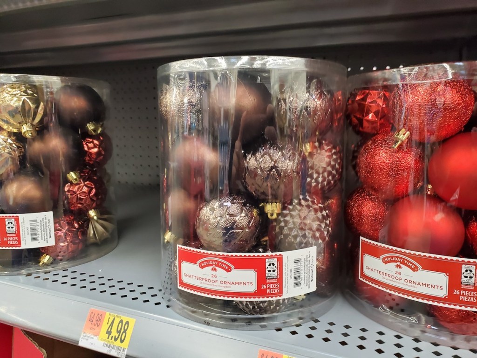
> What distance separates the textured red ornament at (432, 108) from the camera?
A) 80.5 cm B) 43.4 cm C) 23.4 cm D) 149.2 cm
B)
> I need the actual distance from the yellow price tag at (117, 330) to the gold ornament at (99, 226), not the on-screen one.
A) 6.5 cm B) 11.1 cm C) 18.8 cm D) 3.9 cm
C)
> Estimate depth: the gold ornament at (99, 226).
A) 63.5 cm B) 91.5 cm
A)
